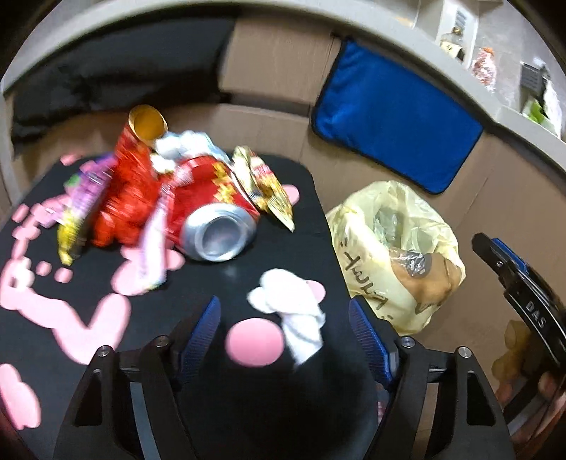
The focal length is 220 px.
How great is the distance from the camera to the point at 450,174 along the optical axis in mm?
374

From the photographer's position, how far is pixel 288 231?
24.8 centimetres

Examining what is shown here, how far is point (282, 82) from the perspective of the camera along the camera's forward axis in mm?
275

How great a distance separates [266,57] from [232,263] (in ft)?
0.990

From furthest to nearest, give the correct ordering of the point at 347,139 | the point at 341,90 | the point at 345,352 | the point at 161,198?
the point at 347,139 → the point at 341,90 → the point at 161,198 → the point at 345,352

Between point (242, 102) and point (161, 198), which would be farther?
point (242, 102)

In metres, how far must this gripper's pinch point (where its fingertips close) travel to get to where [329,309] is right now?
0.077

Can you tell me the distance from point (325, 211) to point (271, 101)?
0.243 m

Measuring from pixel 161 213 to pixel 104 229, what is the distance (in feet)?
0.210

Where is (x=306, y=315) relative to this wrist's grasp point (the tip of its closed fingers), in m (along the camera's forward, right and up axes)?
(0.030, 0.018, -0.024)

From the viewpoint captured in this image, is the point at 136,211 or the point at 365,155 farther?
the point at 365,155

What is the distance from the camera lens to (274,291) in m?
0.168

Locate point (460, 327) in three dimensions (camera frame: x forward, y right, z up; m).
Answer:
(0.352, 0.412, -0.206)

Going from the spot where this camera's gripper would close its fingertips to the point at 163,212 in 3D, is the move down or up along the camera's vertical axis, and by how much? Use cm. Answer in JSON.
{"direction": "up", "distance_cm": 6.1}

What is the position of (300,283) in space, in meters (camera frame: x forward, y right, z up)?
(0.173, 0.013, -0.036)

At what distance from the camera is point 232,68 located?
25.1 centimetres

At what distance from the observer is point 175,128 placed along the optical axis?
1.016 ft

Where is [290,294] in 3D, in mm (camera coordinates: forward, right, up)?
(167, 5, -44)

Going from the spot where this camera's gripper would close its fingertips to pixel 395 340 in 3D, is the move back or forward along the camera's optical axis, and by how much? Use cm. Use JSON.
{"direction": "back", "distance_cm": 5.8}

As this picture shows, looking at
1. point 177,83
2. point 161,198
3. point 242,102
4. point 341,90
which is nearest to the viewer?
point 161,198

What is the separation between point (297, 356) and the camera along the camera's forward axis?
5.99 inches

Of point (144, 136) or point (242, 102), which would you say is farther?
point (242, 102)

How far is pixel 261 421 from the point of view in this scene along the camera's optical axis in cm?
11.1

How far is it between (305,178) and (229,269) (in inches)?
7.98

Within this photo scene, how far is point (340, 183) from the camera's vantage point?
0.402 metres

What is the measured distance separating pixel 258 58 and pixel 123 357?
371mm

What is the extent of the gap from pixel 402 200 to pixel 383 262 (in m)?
0.176
